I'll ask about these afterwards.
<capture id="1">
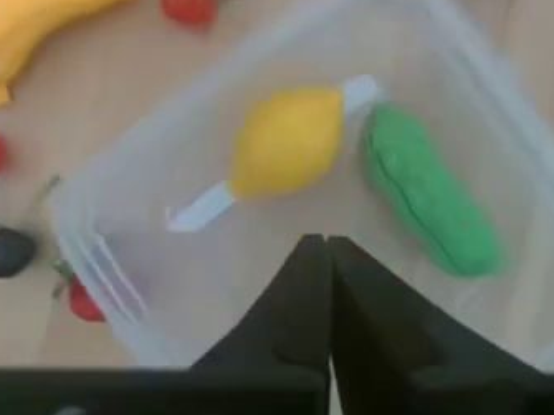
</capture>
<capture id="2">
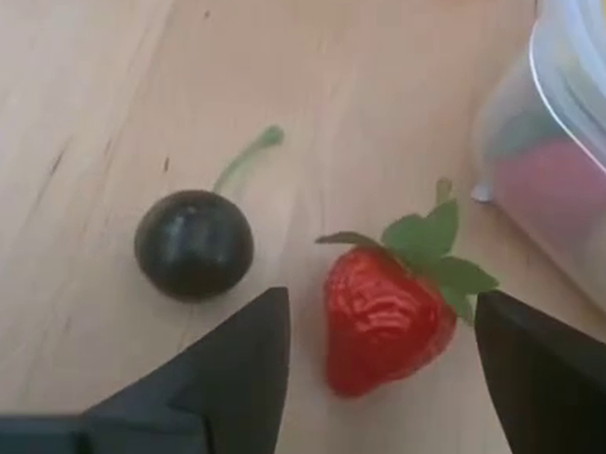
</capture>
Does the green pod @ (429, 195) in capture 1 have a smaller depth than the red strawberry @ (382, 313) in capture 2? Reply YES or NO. NO
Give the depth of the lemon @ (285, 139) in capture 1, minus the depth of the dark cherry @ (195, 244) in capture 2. 11.6 centimeters
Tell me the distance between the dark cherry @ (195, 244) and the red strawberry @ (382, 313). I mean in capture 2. ~4.2 centimeters
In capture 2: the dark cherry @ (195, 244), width ~2.4 centimeters
